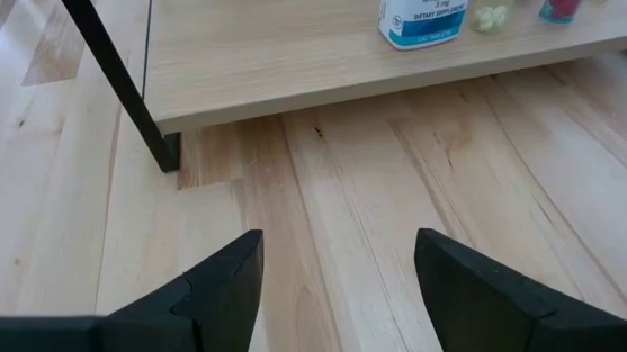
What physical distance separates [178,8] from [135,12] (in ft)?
0.411

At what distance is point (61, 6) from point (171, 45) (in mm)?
239

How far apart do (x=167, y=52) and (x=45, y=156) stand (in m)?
0.116

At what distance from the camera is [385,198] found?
232 millimetres

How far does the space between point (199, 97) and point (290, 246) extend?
0.351 ft

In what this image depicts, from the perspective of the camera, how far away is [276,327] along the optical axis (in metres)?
0.185

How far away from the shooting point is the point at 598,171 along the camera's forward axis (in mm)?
239

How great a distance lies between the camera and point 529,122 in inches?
10.61

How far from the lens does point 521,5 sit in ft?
0.924

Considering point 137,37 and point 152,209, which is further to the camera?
point 137,37

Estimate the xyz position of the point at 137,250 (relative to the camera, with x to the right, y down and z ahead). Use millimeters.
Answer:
(-103, 44, 215)

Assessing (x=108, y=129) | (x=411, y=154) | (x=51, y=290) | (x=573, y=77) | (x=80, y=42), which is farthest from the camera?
(x=80, y=42)

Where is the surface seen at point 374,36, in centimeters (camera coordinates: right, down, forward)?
(4.3, -9.9, 26.3)

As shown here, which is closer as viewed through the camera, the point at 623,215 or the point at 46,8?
the point at 623,215

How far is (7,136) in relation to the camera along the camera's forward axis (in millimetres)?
276

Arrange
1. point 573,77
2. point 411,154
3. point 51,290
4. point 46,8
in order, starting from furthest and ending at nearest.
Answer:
point 46,8 → point 573,77 → point 411,154 → point 51,290

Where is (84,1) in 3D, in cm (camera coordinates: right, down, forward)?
(-10.0, -7.6, 16.1)

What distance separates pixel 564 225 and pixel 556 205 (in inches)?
0.57

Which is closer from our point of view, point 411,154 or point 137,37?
point 411,154

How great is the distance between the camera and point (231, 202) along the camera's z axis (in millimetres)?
234

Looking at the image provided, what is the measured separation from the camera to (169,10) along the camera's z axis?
0.964 ft

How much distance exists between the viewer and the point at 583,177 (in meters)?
0.237

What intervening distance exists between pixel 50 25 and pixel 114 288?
1.058 ft
